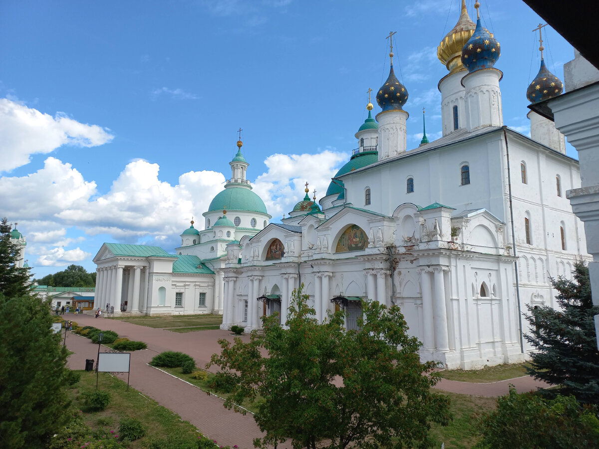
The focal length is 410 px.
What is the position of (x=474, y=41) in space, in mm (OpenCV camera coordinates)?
(11623, -12152, 26922)

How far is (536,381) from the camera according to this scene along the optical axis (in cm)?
1817

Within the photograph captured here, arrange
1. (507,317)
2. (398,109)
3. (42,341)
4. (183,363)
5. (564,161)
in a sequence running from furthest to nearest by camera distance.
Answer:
(398,109), (564,161), (507,317), (183,363), (42,341)

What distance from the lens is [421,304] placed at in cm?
2194

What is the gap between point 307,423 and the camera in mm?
7246

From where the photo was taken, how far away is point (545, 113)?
5.38 m

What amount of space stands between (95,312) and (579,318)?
5171 cm

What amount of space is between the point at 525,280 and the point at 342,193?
820 inches

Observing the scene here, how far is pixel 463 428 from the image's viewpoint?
38.6 feet

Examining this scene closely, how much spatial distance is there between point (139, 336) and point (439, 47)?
1282 inches

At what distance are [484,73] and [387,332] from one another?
24782mm

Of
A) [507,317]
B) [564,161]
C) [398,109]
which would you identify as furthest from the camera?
[398,109]

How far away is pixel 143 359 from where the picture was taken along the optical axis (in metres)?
21.8

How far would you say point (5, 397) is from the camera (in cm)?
785

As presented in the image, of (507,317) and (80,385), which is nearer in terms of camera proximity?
(80,385)

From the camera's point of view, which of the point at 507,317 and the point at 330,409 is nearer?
the point at 330,409

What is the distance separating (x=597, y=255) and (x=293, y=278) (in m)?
26.7

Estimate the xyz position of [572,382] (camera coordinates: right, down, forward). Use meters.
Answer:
(8.01, 4.64, 11.93)

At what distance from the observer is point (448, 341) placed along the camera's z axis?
20.4 metres

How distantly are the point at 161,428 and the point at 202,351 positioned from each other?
45.6 feet

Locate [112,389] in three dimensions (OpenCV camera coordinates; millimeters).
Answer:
(-7134, 6279, 15469)

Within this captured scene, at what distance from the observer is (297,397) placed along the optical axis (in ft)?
26.2
